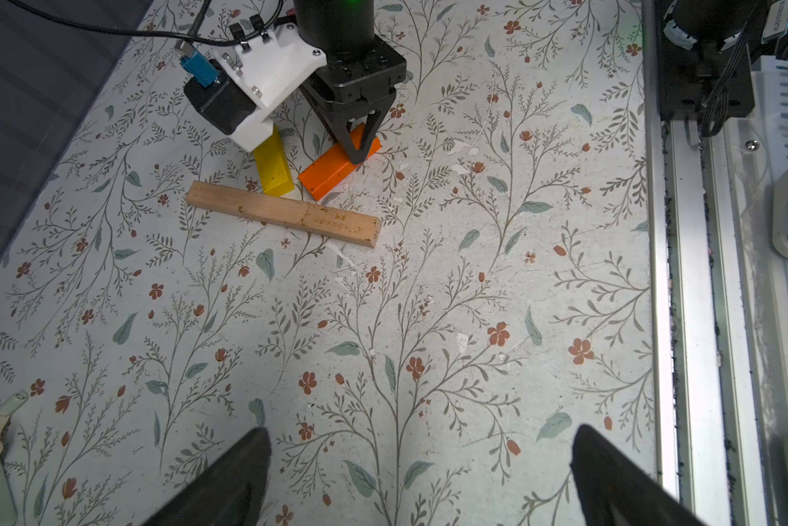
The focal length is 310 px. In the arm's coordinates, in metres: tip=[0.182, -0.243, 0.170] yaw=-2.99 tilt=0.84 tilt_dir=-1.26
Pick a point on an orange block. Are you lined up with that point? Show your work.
Orange block: pixel (332, 167)
Where the gripper would land if it went straight down: (454, 409)
Gap right in the picture: about -0.112 m
Gap up in the picture: about 0.212 m
Picture right, in the arm's axes = (cos(yaw), sin(yaw)) = (cos(-2.99), sin(-2.99)) = (-0.989, -0.151)
Picture up, in the arm's axes = (-sin(yaw), cos(yaw)) = (0.151, -0.989)
Move = gap right * picture right + gap up * picture up = -0.112 * (-0.989, -0.151) + 0.212 * (0.151, -0.989) = (0.143, -0.193) m
New position = tip + move = (0.182, -0.243) + (0.143, -0.193) = (0.325, -0.436) m
Distance to move = sqrt(0.143^2 + (-0.193)^2) = 0.240 m
Lined up (within 0.02 m)? 0.240 >= 0.02, so no
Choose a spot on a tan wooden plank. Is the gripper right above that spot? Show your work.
Tan wooden plank: pixel (356, 228)
Where the gripper would land if it went straight down: (454, 409)
Gap right in the picture: about -0.084 m
Gap up in the picture: about 0.147 m
Picture right, in the arm's axes = (cos(yaw), sin(yaw)) = (cos(-2.99), sin(-2.99)) = (-0.989, -0.151)
Picture up, in the arm's axes = (-sin(yaw), cos(yaw)) = (0.151, -0.989)
Move = gap right * picture right + gap up * picture up = -0.084 * (-0.989, -0.151) + 0.147 * (0.151, -0.989) = (0.105, -0.133) m
New position = tip + move = (0.182, -0.243) + (0.105, -0.133) = (0.287, -0.376) m
Distance to move = sqrt(0.105^2 + (-0.133)^2) = 0.169 m
Lined up (within 0.02 m)? 0.169 >= 0.02, so no
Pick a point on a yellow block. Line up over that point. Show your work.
Yellow block: pixel (274, 173)
Where the gripper would land if it went straight down: (454, 409)
Gap right in the picture: about -0.178 m
Gap up in the picture: about 0.215 m
Picture right, in the arm's axes = (cos(yaw), sin(yaw)) = (cos(-2.99), sin(-2.99)) = (-0.989, -0.151)
Picture up, in the arm's axes = (-sin(yaw), cos(yaw)) = (0.151, -0.989)
Move = gap right * picture right + gap up * picture up = -0.178 * (-0.989, -0.151) + 0.215 * (0.151, -0.989) = (0.209, -0.186) m
New position = tip + move = (0.182, -0.243) + (0.209, -0.186) = (0.391, -0.429) m
Distance to move = sqrt(0.209^2 + (-0.186)^2) = 0.280 m
Already lined up (within 0.02 m)? 0.280 >= 0.02, so no
